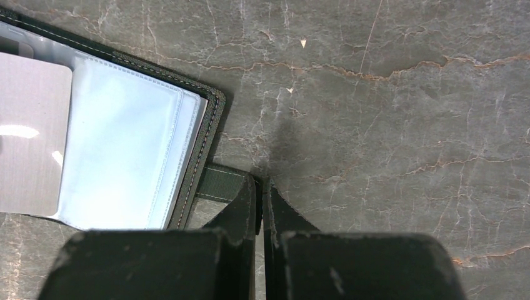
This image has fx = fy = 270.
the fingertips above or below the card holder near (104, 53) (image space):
Below
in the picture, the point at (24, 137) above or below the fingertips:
Above
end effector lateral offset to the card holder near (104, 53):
Left: 2.9in
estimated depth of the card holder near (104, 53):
5.0in
